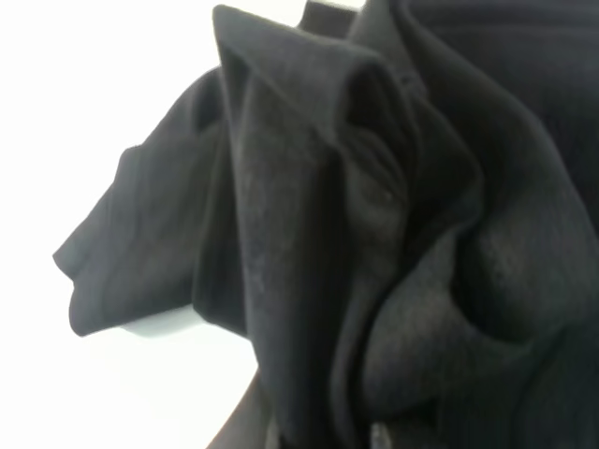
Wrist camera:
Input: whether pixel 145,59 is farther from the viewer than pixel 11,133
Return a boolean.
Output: false
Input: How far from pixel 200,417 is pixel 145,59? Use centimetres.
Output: 20.2 cm
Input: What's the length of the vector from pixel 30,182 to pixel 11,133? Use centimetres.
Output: 3.3 cm
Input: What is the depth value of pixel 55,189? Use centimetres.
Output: 34.8 cm
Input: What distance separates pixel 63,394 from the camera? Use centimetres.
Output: 37.2 cm
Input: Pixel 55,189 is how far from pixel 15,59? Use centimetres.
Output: 8.1 cm
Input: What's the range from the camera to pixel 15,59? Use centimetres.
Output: 34.6 cm
